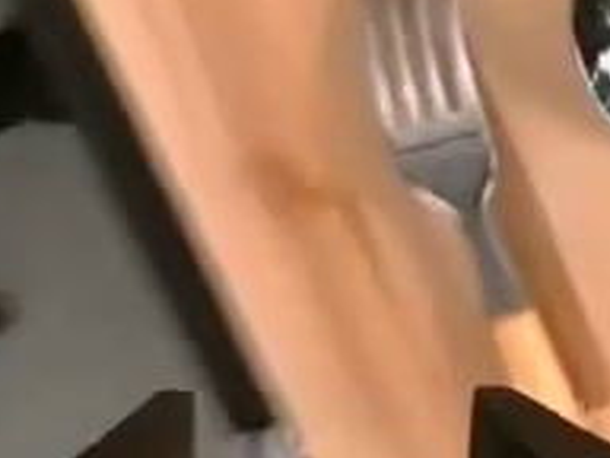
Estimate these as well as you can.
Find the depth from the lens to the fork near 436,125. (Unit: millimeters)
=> 228 millimeters.
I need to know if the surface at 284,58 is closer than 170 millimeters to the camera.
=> Nope.
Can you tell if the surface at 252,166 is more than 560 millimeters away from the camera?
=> Nope.
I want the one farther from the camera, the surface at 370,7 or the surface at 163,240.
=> The surface at 163,240.
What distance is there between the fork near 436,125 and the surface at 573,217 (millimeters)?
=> 35 millimeters.
